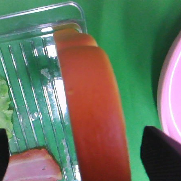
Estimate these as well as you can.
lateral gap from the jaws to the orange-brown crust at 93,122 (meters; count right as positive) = +0.005
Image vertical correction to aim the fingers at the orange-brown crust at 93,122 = up
